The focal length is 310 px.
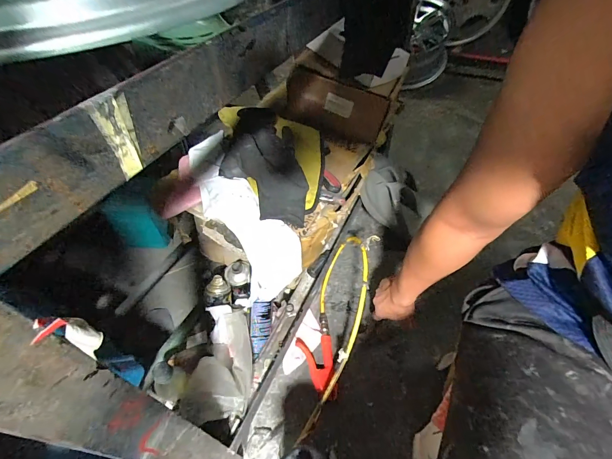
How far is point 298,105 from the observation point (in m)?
0.69

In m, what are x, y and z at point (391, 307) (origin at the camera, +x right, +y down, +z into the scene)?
(0.171, 0.157, 0.619)

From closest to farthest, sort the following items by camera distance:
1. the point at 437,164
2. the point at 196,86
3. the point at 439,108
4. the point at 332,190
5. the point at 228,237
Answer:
the point at 196,86, the point at 228,237, the point at 332,190, the point at 437,164, the point at 439,108

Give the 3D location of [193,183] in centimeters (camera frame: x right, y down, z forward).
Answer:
(-19.4, -7.9, 52.9)

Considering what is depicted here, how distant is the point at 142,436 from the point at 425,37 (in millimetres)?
1866

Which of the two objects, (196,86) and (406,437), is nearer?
(196,86)

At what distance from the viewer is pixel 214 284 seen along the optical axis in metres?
0.63

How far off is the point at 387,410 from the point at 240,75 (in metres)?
0.68

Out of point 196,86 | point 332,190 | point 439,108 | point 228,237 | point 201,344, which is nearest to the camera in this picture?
point 196,86

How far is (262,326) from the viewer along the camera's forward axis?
2.084ft

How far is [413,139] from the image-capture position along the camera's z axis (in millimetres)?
1310

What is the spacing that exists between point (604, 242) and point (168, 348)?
2.156 ft

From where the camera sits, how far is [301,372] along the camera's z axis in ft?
2.25

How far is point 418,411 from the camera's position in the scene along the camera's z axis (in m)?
0.64

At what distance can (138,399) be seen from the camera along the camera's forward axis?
9.71 inches

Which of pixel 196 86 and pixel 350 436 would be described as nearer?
pixel 196 86

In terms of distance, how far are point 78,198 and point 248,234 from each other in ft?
1.10

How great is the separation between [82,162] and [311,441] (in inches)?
24.93

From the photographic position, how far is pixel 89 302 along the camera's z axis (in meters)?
0.80

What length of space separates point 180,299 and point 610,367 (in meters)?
0.82

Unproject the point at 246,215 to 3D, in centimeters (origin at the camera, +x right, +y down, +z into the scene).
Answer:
(-9.5, -2.3, 49.3)

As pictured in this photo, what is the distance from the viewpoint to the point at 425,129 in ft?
4.36

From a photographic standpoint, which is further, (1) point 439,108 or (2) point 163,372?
(1) point 439,108
